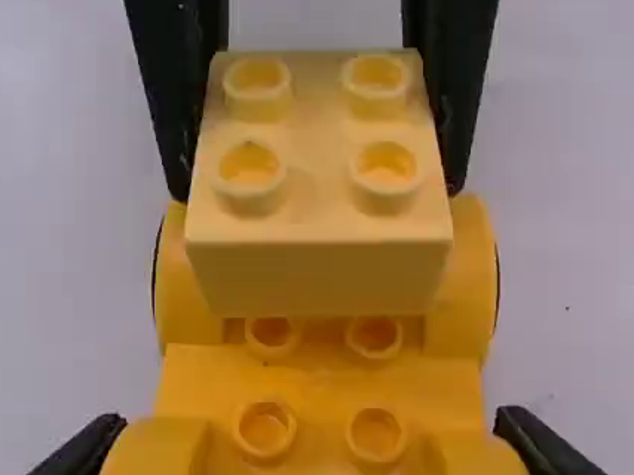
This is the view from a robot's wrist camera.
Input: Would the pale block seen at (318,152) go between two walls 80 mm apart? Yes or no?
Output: yes
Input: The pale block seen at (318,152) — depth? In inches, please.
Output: roughly 3.0 in
